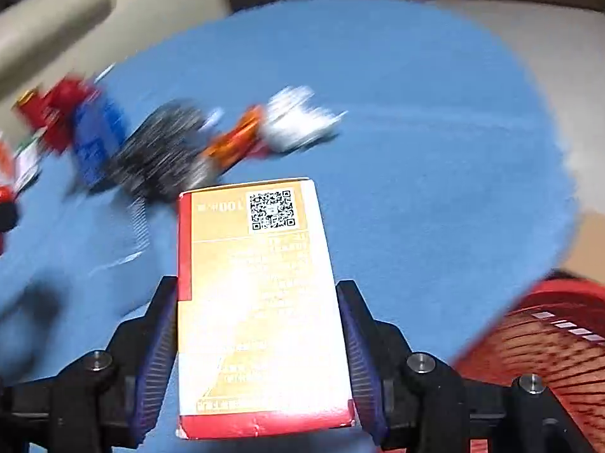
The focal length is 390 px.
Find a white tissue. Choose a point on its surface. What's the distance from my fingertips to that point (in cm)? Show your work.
Where the fingertips would meet: pixel (255, 290), depth ≈ 12.9 cm
White tissue: pixel (291, 127), depth ≈ 35.8 cm
Forward = object depth − fingertip depth = 35.8 − 12.9 = 22.9 cm
Right of the fingertips ≈ 3.5 cm
Down from the fingertips ≈ -8.8 cm
Straight-line distance = √(forward² + right² + down²) = √(22.9² + 3.5² + (-8.8)²) = 24.8 cm
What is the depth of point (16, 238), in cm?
43.4
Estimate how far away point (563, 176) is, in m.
0.252
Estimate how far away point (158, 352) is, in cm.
8.6
